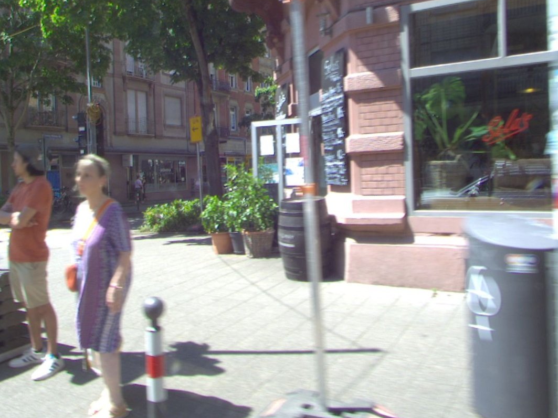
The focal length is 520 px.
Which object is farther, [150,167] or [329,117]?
[150,167]

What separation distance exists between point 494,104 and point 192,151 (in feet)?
98.4

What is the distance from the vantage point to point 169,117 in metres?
36.4

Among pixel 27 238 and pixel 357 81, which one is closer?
pixel 27 238

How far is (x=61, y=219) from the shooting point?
3244 mm

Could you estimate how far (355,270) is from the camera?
20.1 ft

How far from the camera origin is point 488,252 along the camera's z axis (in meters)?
5.45

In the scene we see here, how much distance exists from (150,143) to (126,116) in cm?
264

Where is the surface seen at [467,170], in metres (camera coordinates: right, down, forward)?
(2.42, -0.49, 6.77)

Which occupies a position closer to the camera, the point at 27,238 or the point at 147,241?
the point at 27,238

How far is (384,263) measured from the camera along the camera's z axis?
598 centimetres

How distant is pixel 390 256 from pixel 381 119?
4.95 ft

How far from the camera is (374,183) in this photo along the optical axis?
19.9ft

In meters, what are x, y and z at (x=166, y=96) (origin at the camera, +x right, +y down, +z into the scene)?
(-8.05, -7.72, 36.09)

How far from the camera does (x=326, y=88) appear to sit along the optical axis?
253 inches

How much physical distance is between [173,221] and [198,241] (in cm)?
391

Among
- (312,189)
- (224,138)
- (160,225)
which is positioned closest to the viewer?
(312,189)

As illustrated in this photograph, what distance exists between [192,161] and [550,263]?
34.5m

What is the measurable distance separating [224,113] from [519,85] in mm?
34796

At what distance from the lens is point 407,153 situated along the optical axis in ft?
20.8

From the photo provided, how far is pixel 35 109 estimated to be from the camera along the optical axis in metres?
26.3

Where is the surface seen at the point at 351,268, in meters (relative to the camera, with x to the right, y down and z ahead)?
(0.84, 0.67, 6.16)

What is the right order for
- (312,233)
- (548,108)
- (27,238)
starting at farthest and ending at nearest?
(548,108) > (312,233) > (27,238)
